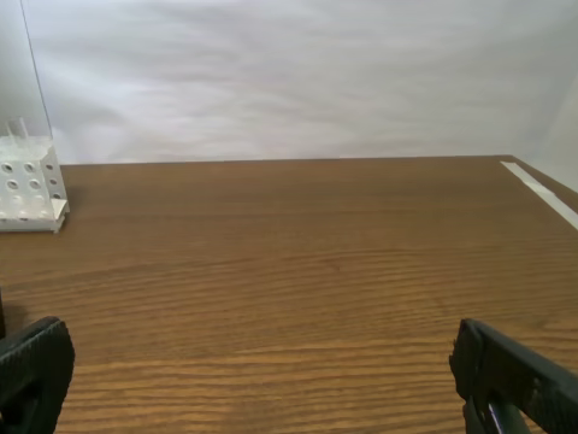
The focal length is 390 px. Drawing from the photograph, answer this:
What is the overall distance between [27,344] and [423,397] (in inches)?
11.17

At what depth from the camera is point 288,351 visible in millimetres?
317

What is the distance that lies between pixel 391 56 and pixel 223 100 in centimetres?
26.3

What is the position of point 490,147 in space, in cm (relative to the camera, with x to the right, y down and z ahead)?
(36.3, -12.5, 73.6)

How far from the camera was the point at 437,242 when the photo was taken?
1.558ft

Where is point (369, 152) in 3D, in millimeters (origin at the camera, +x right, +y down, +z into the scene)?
(135, -110, 684)

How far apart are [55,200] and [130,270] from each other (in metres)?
0.138

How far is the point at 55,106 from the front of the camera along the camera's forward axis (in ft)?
1.746

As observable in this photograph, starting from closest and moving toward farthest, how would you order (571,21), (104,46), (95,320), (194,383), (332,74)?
1. (194,383)
2. (95,320)
3. (104,46)
4. (332,74)
5. (571,21)

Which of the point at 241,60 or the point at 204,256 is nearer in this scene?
the point at 204,256

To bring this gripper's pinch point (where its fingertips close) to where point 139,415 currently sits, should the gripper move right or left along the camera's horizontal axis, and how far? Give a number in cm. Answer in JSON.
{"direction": "left", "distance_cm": 9.6}

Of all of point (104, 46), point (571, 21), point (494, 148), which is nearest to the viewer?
point (104, 46)

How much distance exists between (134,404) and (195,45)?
1.494 feet

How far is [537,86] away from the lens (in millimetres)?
689

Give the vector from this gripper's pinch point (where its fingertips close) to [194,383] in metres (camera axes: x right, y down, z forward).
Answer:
(-0.063, 0.092, 0.185)

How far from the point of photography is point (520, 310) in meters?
0.385

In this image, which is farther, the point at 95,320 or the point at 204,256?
the point at 204,256

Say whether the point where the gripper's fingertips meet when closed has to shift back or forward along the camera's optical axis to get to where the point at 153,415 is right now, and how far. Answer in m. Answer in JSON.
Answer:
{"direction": "forward", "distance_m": 0.161}

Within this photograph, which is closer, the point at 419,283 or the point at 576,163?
the point at 419,283

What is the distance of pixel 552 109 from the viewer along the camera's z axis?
2.363ft

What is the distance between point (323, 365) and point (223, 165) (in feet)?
1.276

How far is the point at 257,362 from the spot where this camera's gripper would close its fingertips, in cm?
22.4

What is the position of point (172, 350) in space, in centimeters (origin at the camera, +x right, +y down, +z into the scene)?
(-9.3, 10.6, 30.5)

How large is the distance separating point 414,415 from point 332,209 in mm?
288

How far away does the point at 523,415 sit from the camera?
6.9 centimetres

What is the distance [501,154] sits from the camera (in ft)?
2.459

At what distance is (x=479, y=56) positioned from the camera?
0.636 metres
